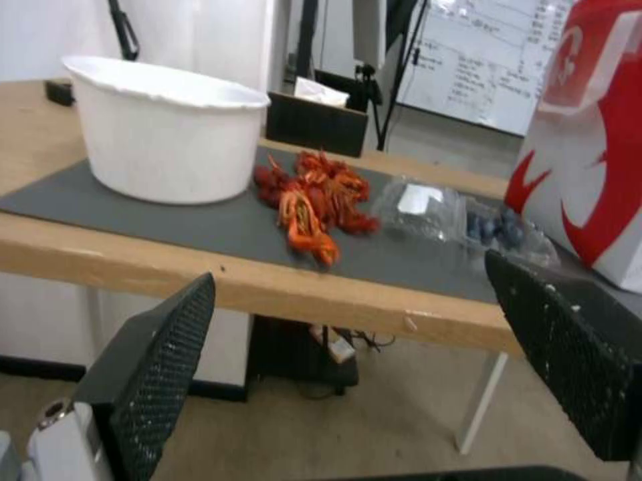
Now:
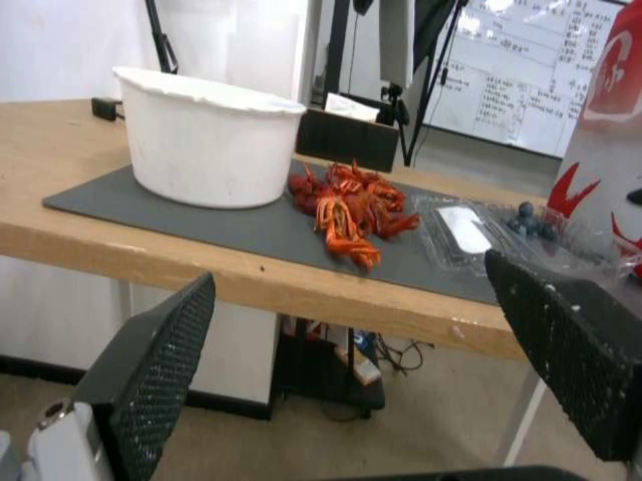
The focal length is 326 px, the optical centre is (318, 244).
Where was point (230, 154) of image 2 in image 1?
[190, 151]
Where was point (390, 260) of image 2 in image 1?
[351, 253]
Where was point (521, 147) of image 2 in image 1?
[492, 127]
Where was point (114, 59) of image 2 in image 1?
[69, 38]
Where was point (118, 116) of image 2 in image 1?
[74, 101]
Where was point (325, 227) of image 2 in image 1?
[287, 223]
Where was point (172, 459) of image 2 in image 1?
hidden
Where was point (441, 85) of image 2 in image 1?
[414, 65]
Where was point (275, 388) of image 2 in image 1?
[250, 371]
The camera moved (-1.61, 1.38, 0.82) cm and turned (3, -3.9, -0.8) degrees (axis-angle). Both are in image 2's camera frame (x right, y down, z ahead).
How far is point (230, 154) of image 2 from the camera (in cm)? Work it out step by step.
Match in image 1: (190, 151)
Lens distortion: small, but non-square pixels can throw off triangulation
Estimated depth ≈ 33.3 cm
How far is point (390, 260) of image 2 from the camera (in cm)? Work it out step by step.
Match in image 1: (351, 253)
Lens distortion: small
Corrected for the turn = (351, 253) rotated by (-3, 3.9, 0.8) degrees = (373, 271)
Disparity in x = 373 - 390 = -17 px
Pixels from centre = 373 - 318 = 55 px
Depth = (focal length × move right - pixels from centre × move ahead) / disparity = (326 × (-1.61) - 55 × 0.82) / (-17) = (-524.86 - 45.1) / (-17) = -569.96 / (-17) = 33.5 cm
